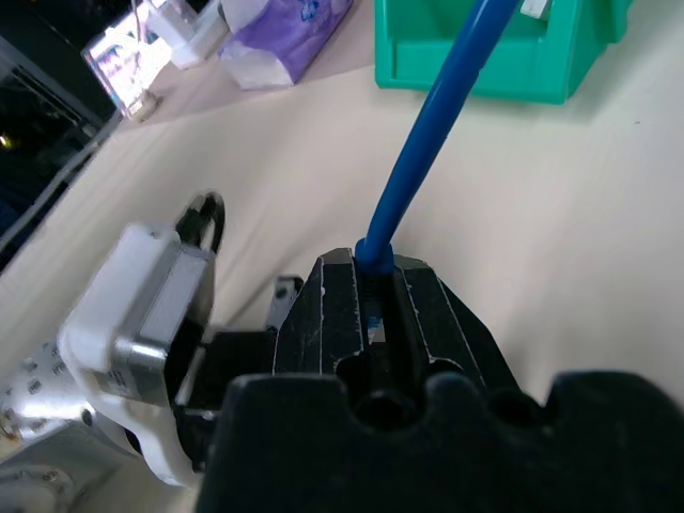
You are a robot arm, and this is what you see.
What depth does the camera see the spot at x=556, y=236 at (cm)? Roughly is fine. Its depth is about 18cm.
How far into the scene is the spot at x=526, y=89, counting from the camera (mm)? The camera is 199mm from the spot at x=526, y=89.
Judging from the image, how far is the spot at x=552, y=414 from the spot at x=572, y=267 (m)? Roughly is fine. 0.12m
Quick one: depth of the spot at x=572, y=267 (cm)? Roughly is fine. It's 17cm away.
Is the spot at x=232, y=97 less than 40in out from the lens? Yes.
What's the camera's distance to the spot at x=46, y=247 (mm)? I'd say 534mm.
